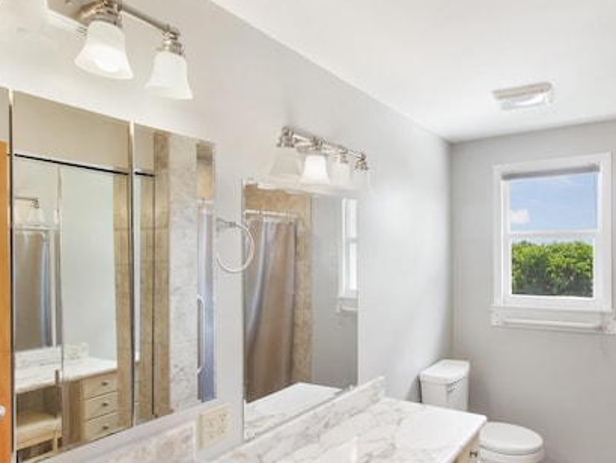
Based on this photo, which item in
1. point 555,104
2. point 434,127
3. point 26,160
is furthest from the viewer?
point 434,127

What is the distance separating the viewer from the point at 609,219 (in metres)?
2.60

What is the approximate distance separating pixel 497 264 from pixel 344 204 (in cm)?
154

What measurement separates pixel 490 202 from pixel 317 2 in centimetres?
207

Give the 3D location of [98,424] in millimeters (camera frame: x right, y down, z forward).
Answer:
(-540, 509, 1183)

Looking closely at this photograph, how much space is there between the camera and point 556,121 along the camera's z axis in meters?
2.69

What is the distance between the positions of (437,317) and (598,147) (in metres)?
1.56

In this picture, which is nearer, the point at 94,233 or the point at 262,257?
the point at 94,233

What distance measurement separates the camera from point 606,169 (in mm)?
2625

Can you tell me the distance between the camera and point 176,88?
1310 mm

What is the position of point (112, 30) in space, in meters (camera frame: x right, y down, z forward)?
(-0.47, -0.49, 1.19)

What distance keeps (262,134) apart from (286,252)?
0.47m

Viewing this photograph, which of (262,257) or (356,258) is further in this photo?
(356,258)

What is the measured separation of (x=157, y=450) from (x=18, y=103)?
95 centimetres

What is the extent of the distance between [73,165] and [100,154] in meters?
0.08

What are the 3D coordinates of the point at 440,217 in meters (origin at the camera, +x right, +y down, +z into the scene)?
(0.97, -0.10, 3.06)

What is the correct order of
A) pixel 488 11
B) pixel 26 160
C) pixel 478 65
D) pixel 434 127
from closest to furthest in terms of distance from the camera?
pixel 26 160 < pixel 488 11 < pixel 478 65 < pixel 434 127

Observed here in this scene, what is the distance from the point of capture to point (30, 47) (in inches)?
44.6

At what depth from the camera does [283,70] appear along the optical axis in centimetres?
182

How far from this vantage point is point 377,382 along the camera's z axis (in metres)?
2.21

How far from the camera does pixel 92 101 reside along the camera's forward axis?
4.10 feet

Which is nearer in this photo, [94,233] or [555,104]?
[94,233]

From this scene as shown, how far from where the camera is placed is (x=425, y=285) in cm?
281
